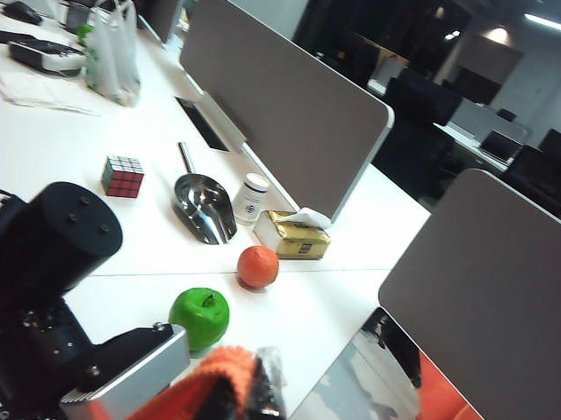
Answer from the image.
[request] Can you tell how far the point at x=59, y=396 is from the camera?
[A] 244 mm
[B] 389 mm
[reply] [A]
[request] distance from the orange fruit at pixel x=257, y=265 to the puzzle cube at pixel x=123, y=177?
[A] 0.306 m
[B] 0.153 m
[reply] [A]
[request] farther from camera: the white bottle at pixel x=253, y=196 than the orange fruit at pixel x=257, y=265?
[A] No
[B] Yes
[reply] [B]
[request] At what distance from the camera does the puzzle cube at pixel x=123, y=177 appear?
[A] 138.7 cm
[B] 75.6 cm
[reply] [B]
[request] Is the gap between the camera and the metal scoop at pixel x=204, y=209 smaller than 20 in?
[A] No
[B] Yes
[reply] [A]
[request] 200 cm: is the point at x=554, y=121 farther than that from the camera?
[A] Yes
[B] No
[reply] [A]
